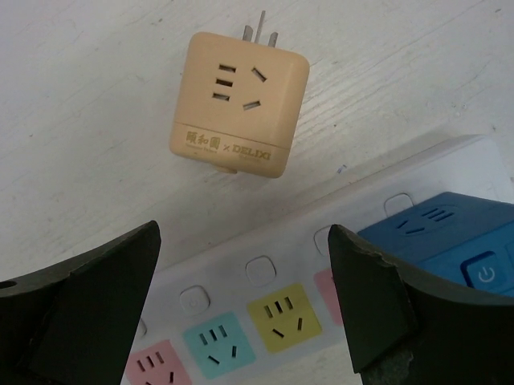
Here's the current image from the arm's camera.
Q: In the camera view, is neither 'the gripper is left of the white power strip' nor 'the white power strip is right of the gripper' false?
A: Yes.
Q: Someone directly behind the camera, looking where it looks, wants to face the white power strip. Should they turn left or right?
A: Right.
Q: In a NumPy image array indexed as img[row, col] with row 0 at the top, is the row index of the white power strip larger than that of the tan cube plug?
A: Yes.
